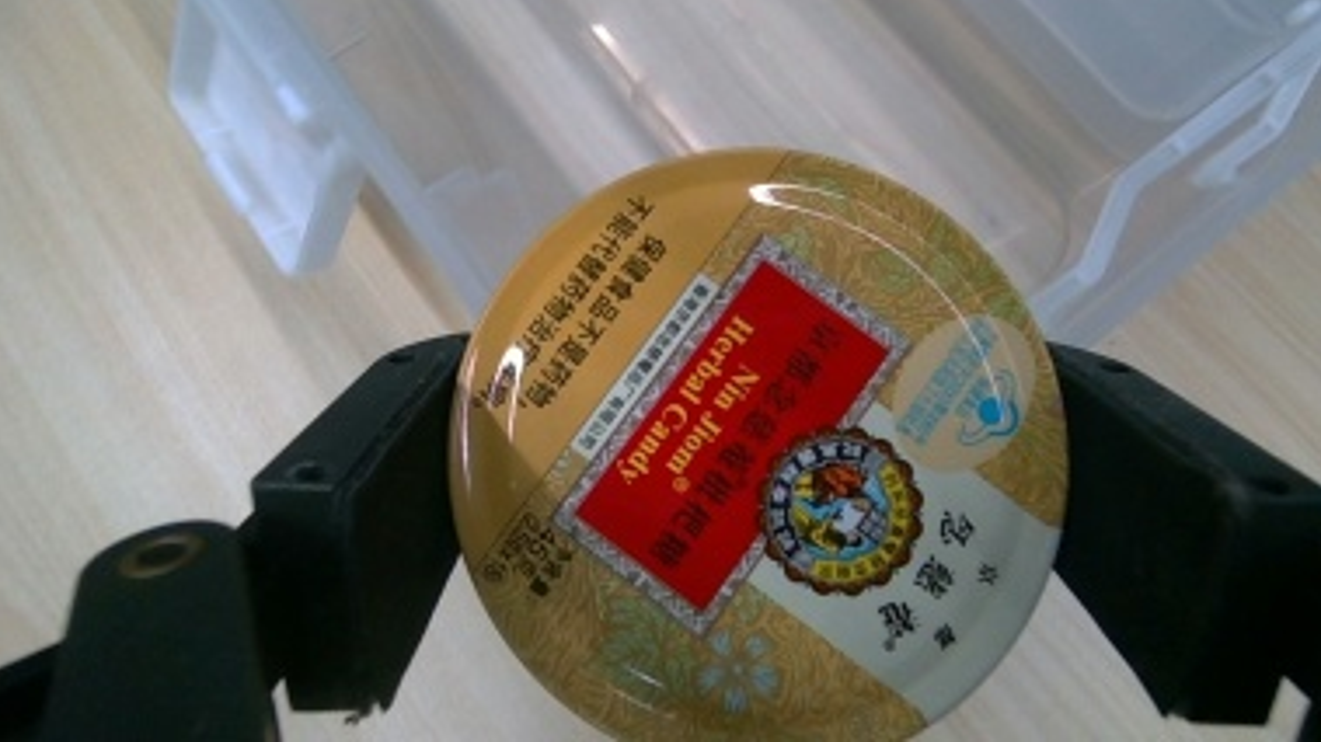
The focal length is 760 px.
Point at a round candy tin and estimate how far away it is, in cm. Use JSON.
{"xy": [765, 468], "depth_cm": 7.3}
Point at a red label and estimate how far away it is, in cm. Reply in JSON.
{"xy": [785, 364], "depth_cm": 7.4}
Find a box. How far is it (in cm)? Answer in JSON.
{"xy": [1085, 64], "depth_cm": 27.7}
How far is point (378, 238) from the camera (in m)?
0.252
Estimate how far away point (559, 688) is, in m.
0.071
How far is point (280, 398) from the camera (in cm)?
23.8
